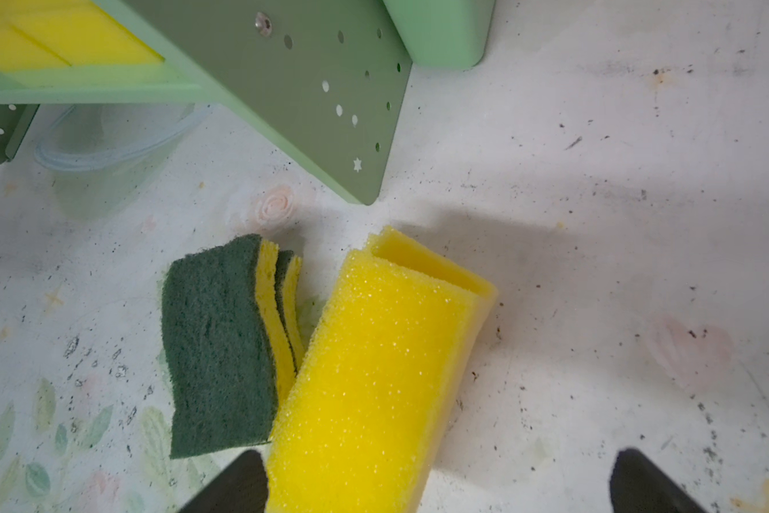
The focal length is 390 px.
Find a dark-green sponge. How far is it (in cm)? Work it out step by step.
Location: (213, 332)
Opposite edges: (211, 249), (225, 448)
Size in pixels = √((225 - 211)² + (448 - 249)²) = 199 px
Actual size ≈ 10.9 cm
Depth = focal length · actual size / size in pixels = 390 · 10.9 / 199 = 21.4 cm
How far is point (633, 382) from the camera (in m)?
0.196
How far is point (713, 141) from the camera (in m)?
0.215
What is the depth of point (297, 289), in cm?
27.4
